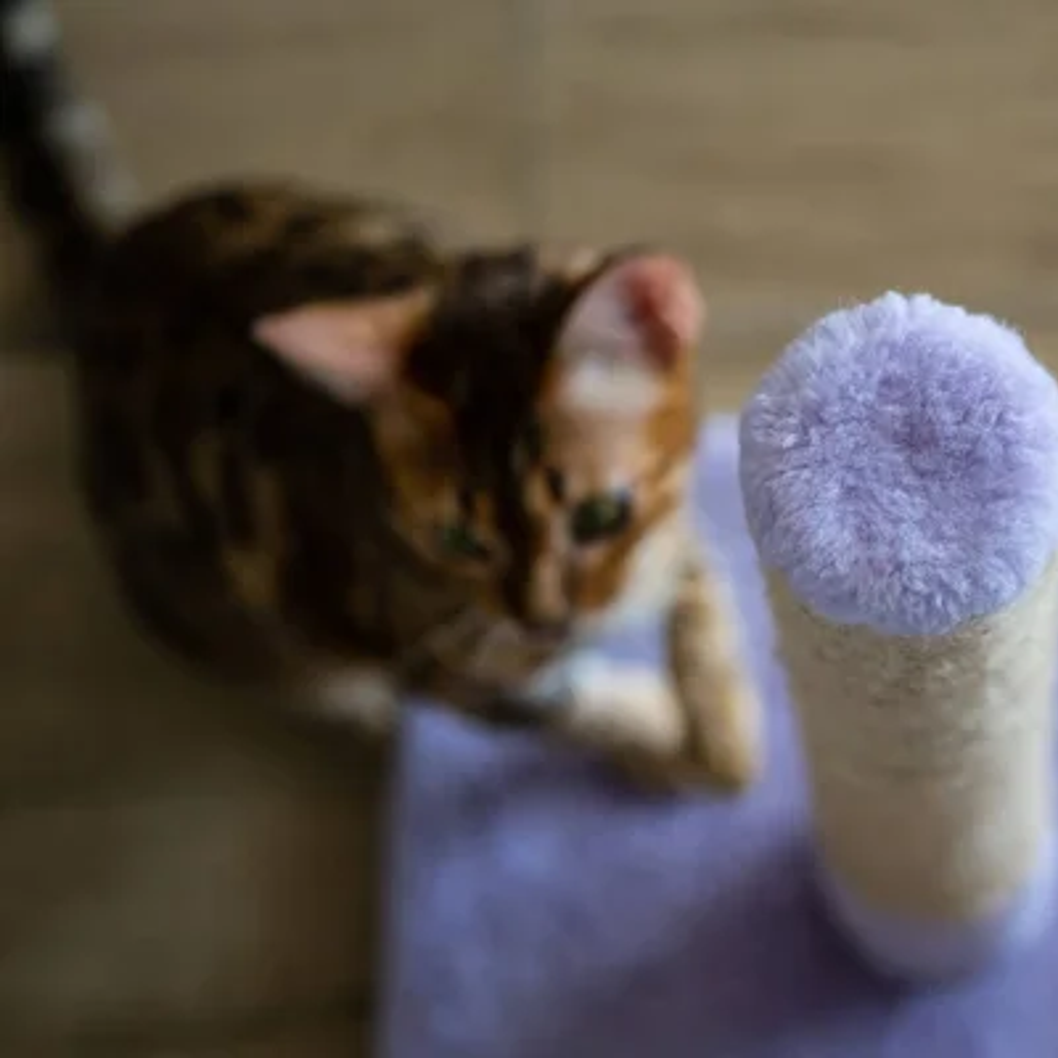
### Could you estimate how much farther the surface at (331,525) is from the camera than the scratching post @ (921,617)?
256 millimetres

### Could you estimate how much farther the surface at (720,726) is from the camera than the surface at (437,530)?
182 millimetres

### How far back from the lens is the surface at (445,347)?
1055 millimetres

